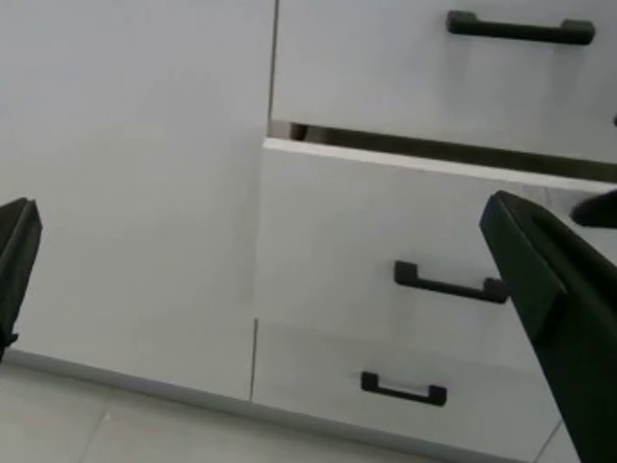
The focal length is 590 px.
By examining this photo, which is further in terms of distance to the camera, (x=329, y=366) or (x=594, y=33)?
(x=329, y=366)

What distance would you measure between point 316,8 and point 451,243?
0.791 ft

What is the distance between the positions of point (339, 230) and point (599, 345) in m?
0.476

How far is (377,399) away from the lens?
2.456 feet

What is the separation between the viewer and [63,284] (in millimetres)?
701

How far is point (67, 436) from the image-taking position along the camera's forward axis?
804 mm

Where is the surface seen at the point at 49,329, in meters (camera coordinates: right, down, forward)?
(-0.353, 0.133, 0.755)

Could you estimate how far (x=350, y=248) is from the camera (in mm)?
587

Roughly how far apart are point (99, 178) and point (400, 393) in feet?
1.411

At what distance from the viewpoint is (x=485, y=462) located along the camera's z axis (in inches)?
32.28

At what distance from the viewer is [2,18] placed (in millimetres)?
515

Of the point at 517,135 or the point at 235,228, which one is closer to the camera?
the point at 517,135

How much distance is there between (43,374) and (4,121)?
0.459m

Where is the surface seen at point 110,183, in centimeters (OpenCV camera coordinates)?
(-21.1, -5.0, 60.6)

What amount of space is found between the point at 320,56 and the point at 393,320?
0.941ft

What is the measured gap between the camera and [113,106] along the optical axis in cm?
55.4

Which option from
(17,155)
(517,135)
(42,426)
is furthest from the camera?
(42,426)

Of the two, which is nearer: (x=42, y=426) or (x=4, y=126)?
(x=4, y=126)

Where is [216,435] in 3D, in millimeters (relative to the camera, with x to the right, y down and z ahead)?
(-135, 296, 831)

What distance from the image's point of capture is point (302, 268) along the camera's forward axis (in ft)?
2.009

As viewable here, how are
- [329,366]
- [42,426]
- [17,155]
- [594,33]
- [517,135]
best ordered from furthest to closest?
[42,426], [329,366], [17,155], [517,135], [594,33]

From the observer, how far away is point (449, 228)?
1.831 feet

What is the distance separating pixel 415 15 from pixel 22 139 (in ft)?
1.320
